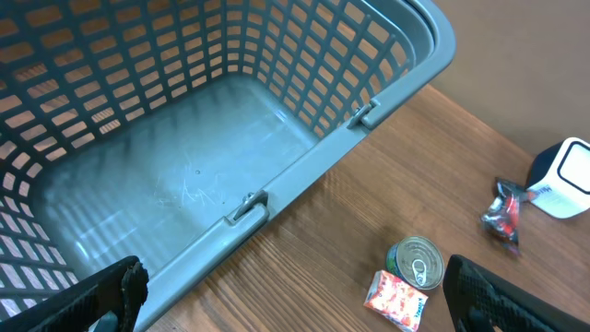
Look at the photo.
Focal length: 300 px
[INFO] sideways move to the container at (185, 104): left 170 millimetres
[INFO] the can side relative to gripper (left/right): right
[INFO] approach-axis distance from the fingertips to the container at (185, 104): 387 millimetres
